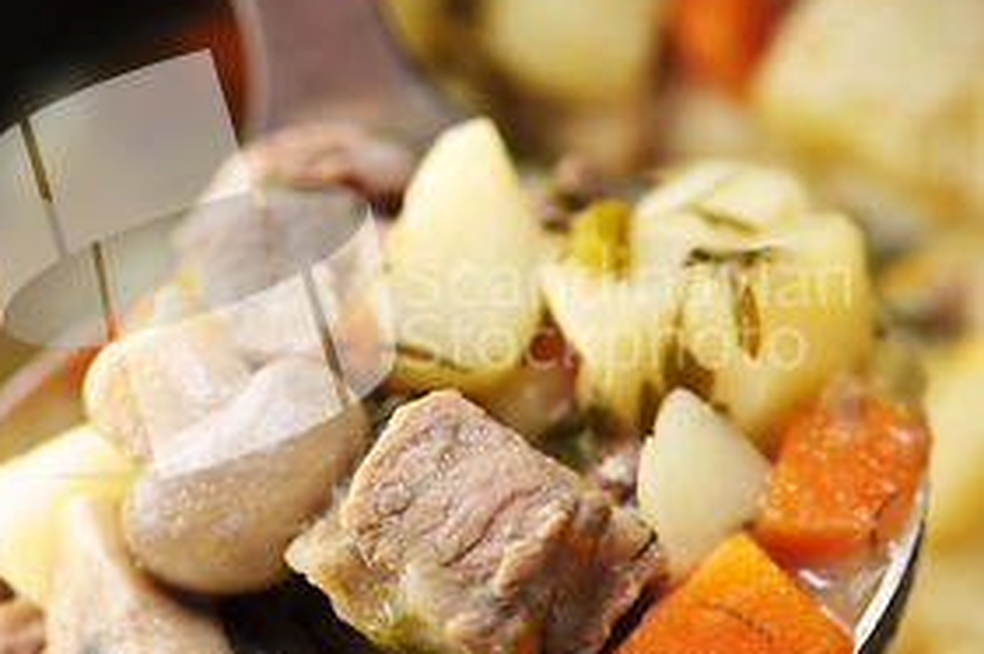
Question: how long is the diced potato at (x=463, y=267)
Use cm.
Answer: approx. 2.4 centimetres

Question: How broad is the diced potato at (x=463, y=267), in cm?
Answer: approx. 1.3 centimetres

